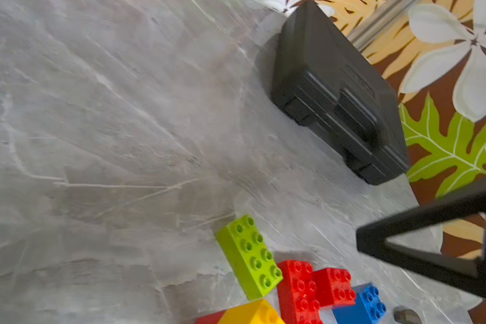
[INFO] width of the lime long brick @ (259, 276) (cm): 3.5
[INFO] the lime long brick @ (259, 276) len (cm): 6.2
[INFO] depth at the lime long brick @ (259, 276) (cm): 26.7
